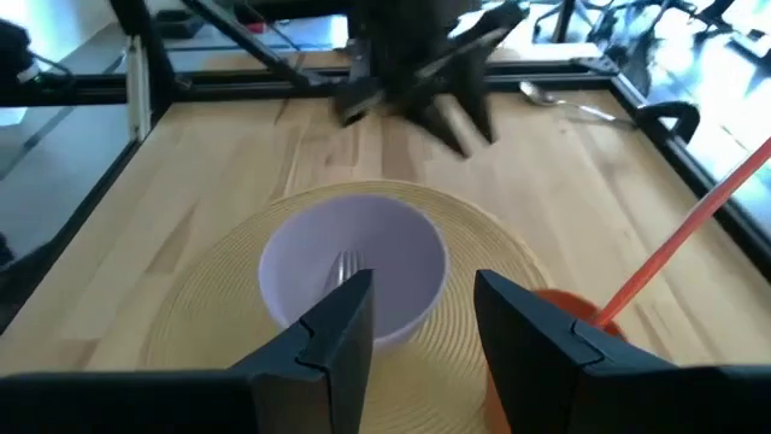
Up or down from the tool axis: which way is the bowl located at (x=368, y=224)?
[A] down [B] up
A
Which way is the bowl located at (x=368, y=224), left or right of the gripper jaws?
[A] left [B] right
A
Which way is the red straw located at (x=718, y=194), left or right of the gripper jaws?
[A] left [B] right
B
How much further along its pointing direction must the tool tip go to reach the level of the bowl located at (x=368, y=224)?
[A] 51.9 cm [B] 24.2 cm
B
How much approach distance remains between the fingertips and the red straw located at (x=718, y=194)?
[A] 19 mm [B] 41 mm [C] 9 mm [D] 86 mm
D
